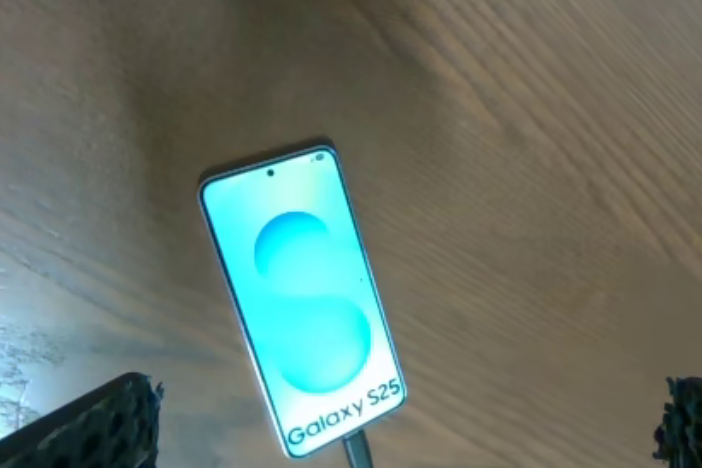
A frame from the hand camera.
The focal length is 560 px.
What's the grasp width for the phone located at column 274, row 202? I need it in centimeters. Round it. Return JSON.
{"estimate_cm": 7}
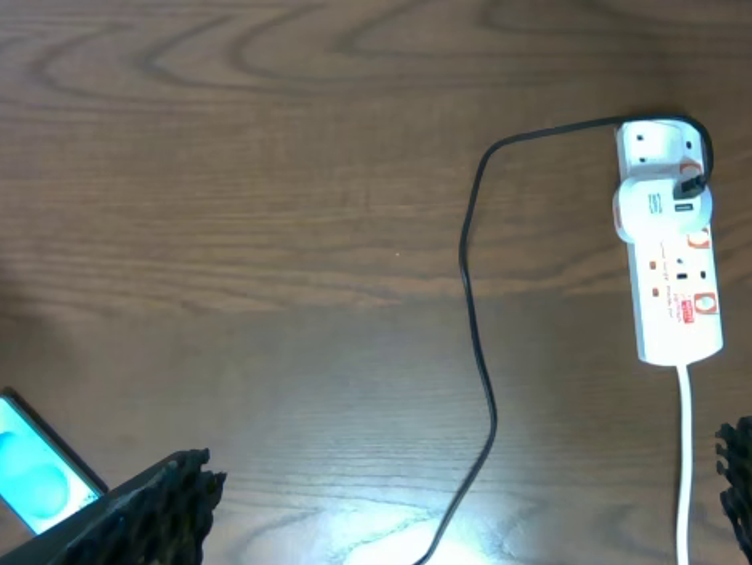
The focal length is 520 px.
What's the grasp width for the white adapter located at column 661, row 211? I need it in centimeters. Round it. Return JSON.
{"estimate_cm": 7}
